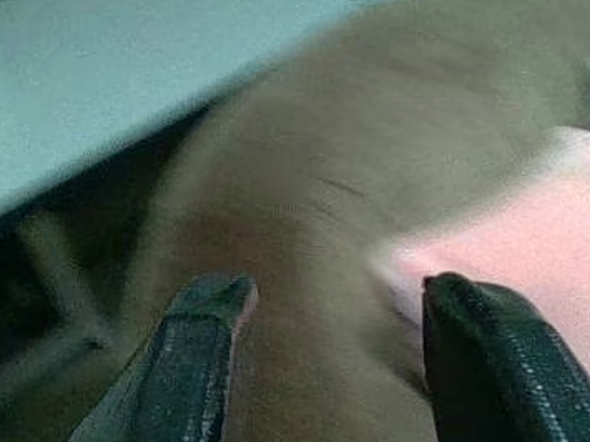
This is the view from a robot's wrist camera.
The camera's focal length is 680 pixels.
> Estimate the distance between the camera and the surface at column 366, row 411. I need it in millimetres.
277
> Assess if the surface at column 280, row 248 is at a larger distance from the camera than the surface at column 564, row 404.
yes
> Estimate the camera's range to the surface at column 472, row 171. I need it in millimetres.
429
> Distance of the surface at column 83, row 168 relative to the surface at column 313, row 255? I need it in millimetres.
197
